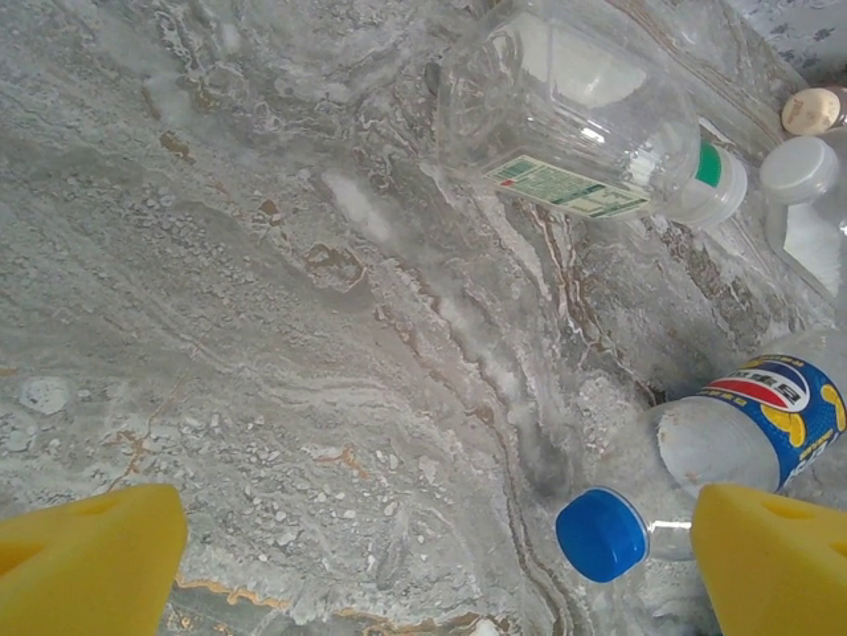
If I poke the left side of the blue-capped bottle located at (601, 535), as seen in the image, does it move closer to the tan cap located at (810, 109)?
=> yes
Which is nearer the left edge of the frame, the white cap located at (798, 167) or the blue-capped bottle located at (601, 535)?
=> the blue-capped bottle
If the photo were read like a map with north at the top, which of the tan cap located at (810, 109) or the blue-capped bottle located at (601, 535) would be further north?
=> the tan cap
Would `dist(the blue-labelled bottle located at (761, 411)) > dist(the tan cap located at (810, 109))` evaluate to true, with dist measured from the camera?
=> no
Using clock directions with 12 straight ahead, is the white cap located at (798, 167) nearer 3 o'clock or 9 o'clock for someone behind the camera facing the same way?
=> 3 o'clock
